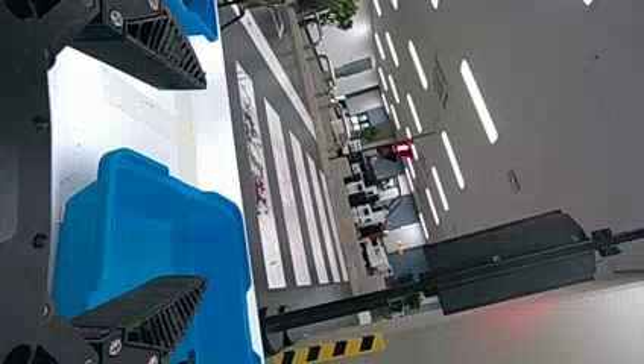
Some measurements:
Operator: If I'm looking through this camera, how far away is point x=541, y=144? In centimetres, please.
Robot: The depth is 330.2 centimetres.
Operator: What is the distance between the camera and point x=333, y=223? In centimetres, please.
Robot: 641.6 centimetres, roughly.
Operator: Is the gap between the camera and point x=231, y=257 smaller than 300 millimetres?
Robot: Nope.
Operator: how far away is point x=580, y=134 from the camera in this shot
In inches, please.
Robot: 106.0 inches.
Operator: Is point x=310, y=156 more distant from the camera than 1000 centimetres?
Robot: Nope.
